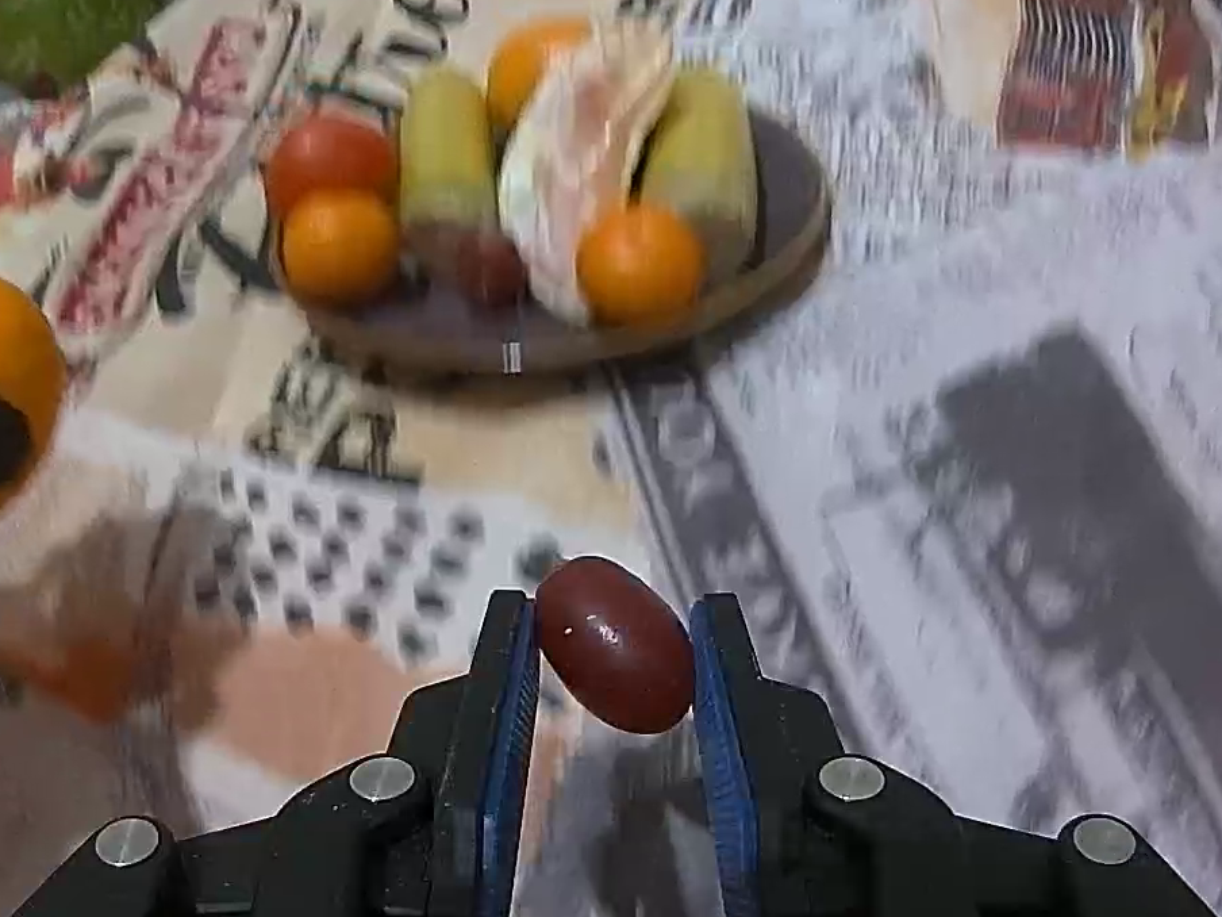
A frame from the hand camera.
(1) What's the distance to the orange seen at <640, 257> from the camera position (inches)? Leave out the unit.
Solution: 8.6
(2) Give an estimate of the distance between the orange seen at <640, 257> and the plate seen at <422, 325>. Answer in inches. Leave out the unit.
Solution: 2.9
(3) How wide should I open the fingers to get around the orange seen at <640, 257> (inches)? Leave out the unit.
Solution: 1.3
